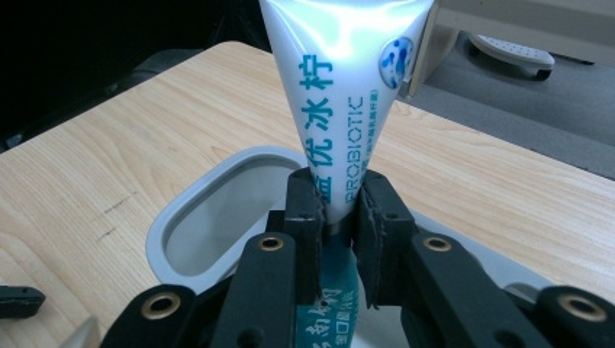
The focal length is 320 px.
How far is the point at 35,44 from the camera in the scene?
1.07 meters

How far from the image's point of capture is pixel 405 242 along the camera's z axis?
76 mm

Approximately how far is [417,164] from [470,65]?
1574 millimetres

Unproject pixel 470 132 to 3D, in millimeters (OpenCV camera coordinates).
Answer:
(174, -44, 334)

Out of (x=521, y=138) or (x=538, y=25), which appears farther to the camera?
(x=521, y=138)

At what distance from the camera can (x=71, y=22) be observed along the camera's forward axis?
1.12m

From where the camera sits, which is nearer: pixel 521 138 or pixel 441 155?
pixel 441 155

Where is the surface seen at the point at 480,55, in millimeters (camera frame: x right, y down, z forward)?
(920, -624, 1657)

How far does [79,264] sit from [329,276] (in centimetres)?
22.5

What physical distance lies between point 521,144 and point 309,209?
54.74 inches

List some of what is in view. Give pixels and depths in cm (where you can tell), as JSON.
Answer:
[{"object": "grey holder", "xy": [174, 218], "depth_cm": 12.6}, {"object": "white toothpaste tube", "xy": [341, 80]}]

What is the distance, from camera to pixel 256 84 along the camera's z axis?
15.49 inches

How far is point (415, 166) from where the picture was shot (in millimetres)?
300

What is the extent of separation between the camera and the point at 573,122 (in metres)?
1.28

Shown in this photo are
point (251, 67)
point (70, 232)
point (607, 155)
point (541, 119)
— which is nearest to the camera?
point (70, 232)

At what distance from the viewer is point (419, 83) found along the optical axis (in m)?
1.42

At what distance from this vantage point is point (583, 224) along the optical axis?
25.6cm

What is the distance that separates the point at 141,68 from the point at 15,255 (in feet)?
4.61
